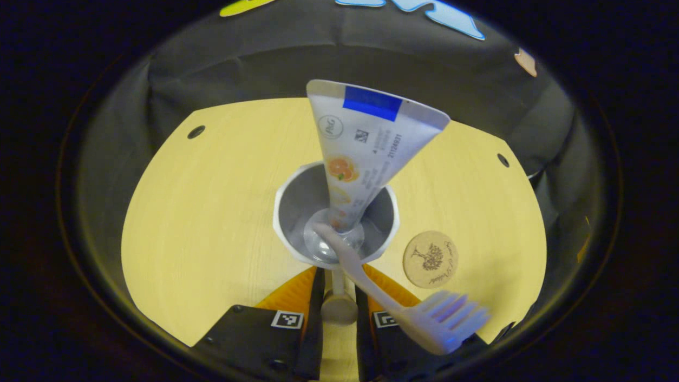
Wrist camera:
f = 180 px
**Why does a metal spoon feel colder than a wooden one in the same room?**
Metal conducts heat away from your hand faster than wood does.

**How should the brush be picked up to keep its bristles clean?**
Grip it by the handle

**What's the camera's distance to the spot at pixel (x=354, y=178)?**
Approximately 3.4 in.

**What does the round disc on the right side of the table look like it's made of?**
Cork or wood

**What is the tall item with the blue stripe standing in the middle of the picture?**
A squeeze tube

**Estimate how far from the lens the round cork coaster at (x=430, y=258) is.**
Approximately 8.0 in.

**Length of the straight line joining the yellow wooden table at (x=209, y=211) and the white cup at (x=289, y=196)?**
Approximately 7.4 in.

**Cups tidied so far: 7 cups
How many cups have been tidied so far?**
7 cups

